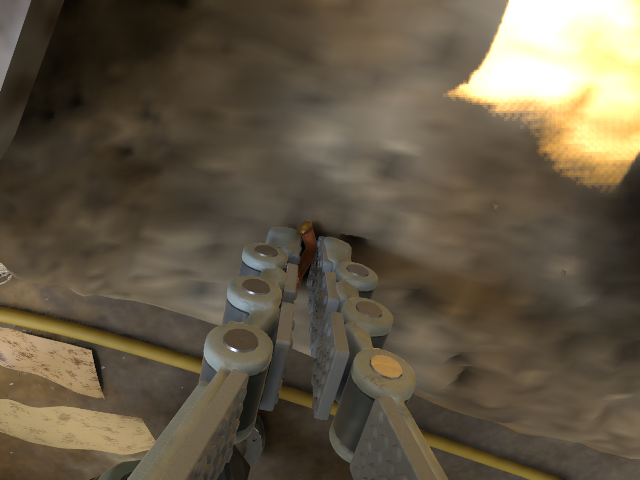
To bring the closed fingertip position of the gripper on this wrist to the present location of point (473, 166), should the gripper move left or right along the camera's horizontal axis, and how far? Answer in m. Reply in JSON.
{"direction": "right", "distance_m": 0.066}

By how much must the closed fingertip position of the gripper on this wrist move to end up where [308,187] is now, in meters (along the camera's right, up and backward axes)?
(0.001, 0.035, -0.014)

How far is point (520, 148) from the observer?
156mm

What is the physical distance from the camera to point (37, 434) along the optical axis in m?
0.415

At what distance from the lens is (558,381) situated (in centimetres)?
20.4

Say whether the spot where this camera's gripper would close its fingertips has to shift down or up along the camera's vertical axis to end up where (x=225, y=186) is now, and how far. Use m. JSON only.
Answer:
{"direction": "up", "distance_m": 0.035}

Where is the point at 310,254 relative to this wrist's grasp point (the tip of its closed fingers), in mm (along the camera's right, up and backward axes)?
(2, 8, -11)

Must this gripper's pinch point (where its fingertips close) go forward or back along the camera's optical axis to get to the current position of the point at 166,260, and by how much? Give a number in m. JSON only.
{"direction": "forward", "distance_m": 0.021}

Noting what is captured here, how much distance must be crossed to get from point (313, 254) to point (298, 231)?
0.041 ft

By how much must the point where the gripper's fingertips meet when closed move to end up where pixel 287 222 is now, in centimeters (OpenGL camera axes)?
(-0.8, 2.1, -1.8)

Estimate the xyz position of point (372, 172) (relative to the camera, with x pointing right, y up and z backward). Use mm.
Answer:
(21, 26, -160)

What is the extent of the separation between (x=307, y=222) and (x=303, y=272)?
23 millimetres

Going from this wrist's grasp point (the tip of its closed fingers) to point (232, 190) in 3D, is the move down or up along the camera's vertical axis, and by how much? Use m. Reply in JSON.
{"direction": "up", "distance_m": 0.034}

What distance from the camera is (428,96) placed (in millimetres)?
147

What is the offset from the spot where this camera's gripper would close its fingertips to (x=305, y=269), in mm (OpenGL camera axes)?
(0, 2, -15)

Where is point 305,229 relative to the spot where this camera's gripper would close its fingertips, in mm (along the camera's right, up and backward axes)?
(0, 18, -3)

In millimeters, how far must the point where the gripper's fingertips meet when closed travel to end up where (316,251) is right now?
15

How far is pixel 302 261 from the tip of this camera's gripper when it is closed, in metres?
0.014

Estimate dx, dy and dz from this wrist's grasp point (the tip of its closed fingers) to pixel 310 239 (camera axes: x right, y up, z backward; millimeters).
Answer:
(2, 14, -6)
